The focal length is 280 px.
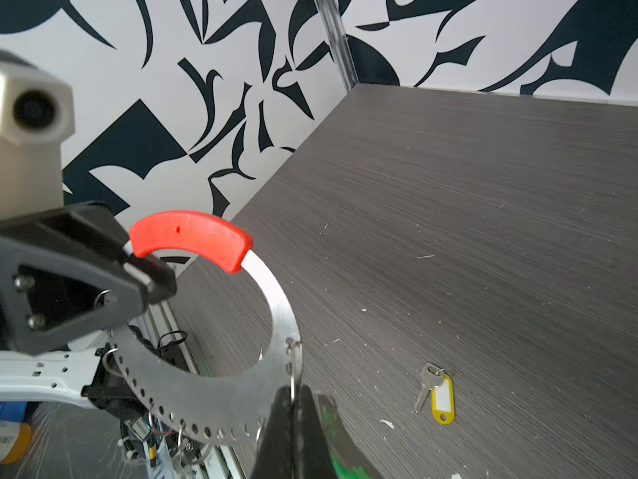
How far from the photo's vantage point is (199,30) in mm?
549

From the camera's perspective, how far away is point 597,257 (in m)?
0.358

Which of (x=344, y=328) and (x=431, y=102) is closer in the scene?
(x=344, y=328)

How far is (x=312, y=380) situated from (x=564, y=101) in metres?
0.567

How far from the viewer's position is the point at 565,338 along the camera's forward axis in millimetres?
328

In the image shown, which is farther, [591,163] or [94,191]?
[94,191]

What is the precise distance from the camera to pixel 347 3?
26.35 inches

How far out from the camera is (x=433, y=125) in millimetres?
582

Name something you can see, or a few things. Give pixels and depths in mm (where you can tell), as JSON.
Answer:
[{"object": "yellow key tag", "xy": [443, 400], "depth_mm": 333}, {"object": "small silver ring", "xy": [295, 366]}, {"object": "flat perforated silver hoop", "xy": [213, 389]}]

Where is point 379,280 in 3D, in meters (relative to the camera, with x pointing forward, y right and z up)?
(0.444, 0.088, -0.059)

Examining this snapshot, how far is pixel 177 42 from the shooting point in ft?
1.741

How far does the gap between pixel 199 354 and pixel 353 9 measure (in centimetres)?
77.6

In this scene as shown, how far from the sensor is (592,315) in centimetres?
33.0

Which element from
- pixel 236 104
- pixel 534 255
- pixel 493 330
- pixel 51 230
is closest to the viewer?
pixel 51 230

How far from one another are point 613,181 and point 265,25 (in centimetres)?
66.7

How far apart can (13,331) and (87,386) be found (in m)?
0.267

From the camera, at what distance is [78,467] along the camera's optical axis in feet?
1.511

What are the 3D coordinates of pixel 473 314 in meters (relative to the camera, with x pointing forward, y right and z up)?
(0.372, 0.187, -0.086)
